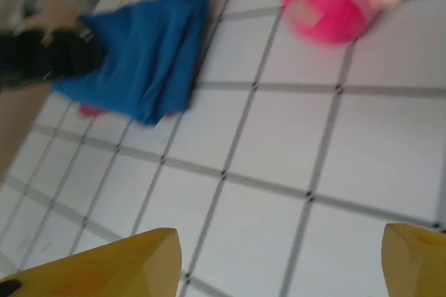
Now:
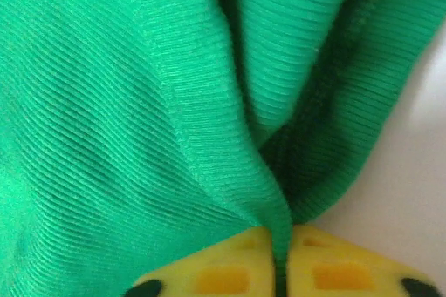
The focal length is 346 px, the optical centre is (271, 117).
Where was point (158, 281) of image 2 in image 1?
on the gripper
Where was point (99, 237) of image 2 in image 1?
out of view
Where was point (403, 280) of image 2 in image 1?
on the gripper
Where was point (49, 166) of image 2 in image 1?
out of view
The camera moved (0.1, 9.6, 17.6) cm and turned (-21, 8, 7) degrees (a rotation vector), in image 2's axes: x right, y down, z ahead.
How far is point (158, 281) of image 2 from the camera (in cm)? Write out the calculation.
Same point in image 1: it moves with the camera, so can't triangulate
Depth ≈ 6.4 cm
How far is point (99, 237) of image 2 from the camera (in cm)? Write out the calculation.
Same point in image 1: out of view, so can't triangulate
Depth ≈ 10.0 cm
